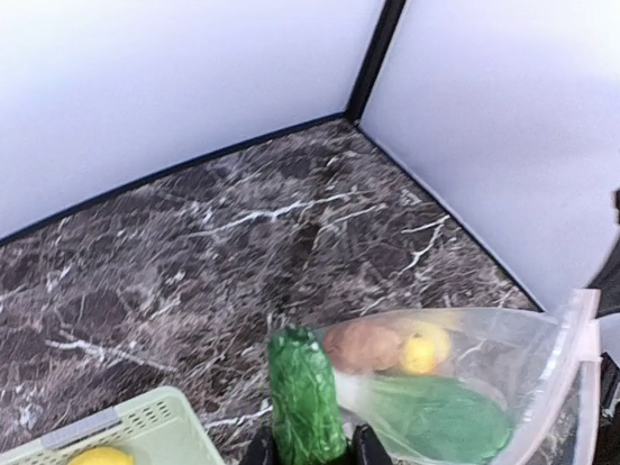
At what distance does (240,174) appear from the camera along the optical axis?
60.8 centimetres

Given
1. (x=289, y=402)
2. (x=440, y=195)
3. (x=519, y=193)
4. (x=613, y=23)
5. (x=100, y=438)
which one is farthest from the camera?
(x=440, y=195)

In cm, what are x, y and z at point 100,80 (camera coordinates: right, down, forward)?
(-26.5, -19.4, 41.4)

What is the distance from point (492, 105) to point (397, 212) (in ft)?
0.838

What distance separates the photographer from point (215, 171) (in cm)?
60.2

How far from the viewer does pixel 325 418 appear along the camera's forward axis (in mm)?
74

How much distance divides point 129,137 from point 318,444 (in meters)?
0.544

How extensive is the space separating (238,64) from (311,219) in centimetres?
26.6

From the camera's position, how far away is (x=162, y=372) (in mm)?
394

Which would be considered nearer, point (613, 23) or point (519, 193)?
point (613, 23)

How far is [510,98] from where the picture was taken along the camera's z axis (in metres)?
0.557

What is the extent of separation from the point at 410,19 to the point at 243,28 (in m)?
0.329

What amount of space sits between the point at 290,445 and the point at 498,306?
0.582 metres

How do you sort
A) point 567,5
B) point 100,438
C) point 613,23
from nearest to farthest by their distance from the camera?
point 100,438 → point 613,23 → point 567,5

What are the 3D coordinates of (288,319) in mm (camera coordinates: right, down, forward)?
(-27, 109, 475)

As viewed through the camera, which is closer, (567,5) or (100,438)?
(100,438)

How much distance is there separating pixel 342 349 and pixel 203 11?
447mm

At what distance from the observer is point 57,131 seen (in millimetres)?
419

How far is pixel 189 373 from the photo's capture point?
40.2 cm

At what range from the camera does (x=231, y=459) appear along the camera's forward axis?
35.3 cm

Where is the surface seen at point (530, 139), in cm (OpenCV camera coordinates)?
(36.8, -15.5, 56.0)

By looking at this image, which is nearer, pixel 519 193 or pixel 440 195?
pixel 519 193

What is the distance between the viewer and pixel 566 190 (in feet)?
1.773
